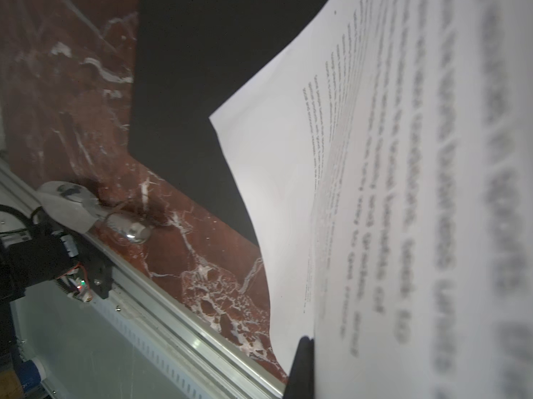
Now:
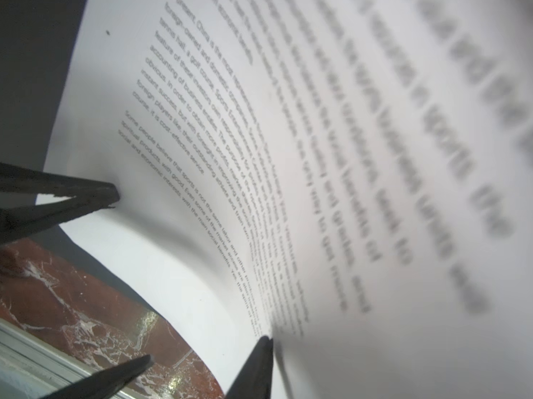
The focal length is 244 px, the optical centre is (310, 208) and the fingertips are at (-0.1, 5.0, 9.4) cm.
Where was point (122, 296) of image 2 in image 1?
[242, 238]
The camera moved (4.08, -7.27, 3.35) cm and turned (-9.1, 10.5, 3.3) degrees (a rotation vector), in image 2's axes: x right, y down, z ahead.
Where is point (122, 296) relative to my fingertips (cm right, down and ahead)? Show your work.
Match in image 1: (242, 238)
Lens distortion: small
Corrected for the turn = (242, 238) rotated by (9.1, -10.5, -3.3) degrees = (192, 205)
Disparity in y = 205 - 296 = -91 px
Pixels from centre = 205 - 208 = -3 px
Depth = (focal length * move down - pixels from centre * move ahead) / disparity = (244 * (-7.27) - (-3) * 3.35) / (-91) = (-1773.88 - (-10.05)) / (-91) = -1763.83 / (-91) = 19.4 cm
Right of the camera ≈ -15.0 cm
Down from the camera ≈ 6.5 cm
Offset = (right, down, depth) - fingertips = (-15.0, 6.5, 19.4) - (-0.1, 5.0, 9.4) = (-14.9, 1.5, 10.0) cm
Would closing now pinch that exact spot? no
